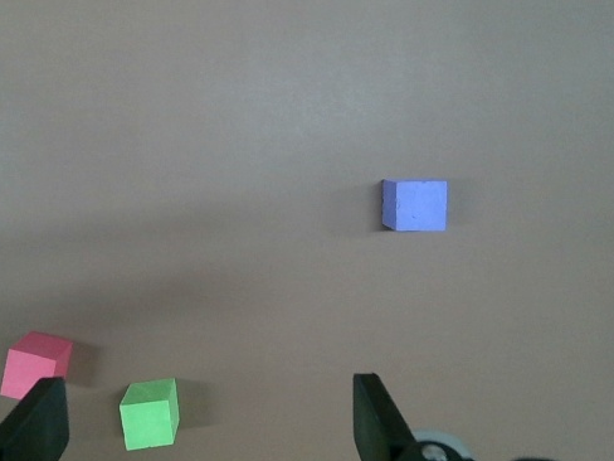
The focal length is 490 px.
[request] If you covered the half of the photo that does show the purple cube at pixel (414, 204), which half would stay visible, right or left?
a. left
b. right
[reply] a. left
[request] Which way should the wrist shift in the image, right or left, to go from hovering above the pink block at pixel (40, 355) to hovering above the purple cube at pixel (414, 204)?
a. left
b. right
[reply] b. right
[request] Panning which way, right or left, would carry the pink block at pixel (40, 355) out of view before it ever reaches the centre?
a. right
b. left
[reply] a. right
